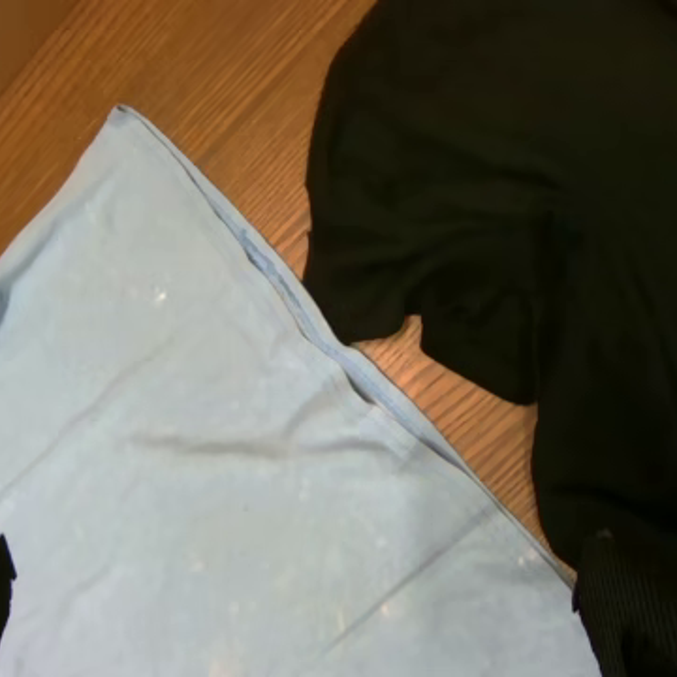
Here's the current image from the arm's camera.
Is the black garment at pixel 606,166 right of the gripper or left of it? Confirmed: right.
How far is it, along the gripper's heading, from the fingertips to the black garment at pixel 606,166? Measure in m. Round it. Around 0.29 m forward.
